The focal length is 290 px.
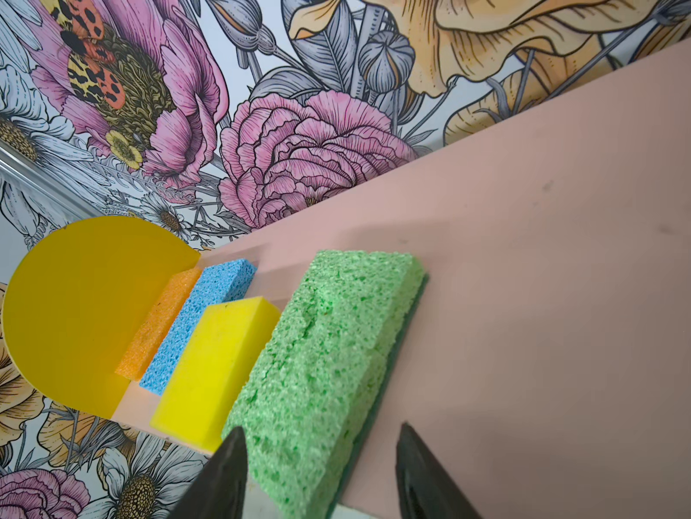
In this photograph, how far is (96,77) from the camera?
1.198ft

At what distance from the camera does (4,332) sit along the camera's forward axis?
0.217 meters

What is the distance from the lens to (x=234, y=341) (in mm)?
171

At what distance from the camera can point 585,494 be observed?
0.277ft

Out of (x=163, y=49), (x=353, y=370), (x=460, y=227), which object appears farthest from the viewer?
(x=163, y=49)

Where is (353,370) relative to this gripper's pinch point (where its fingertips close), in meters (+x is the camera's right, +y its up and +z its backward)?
(0.012, 0.010, -0.033)

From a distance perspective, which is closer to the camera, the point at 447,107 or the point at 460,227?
the point at 460,227

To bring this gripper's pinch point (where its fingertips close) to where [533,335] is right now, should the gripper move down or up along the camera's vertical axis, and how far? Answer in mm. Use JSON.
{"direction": "up", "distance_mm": 28}

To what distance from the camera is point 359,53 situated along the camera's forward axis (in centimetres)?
28.8

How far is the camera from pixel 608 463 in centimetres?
8.6

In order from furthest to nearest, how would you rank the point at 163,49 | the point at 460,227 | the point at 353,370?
the point at 163,49 → the point at 460,227 → the point at 353,370

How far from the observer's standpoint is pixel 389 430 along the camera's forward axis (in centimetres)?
12.0

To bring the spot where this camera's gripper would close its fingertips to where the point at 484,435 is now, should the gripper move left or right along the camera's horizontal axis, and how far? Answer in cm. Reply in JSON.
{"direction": "right", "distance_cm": 5.8}

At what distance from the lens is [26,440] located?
18.10 inches

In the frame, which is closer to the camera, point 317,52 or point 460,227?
point 460,227

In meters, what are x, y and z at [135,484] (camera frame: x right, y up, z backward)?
(-0.468, -0.466, -0.579)

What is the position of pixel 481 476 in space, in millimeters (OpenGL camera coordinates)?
(45, -68, -98)

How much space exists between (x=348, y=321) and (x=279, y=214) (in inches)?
14.88

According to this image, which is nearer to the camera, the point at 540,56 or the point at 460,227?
the point at 460,227

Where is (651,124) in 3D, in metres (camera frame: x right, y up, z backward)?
(0.126, 0.052, -0.135)

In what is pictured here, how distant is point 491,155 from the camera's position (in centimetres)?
17.7

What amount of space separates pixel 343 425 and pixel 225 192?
17.59 inches

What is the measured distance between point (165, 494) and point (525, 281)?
87.2cm

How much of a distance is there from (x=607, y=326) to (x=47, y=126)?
70.5cm

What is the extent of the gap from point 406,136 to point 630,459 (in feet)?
1.021

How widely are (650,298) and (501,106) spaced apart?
0.247 meters

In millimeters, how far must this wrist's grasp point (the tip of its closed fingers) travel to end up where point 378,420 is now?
42
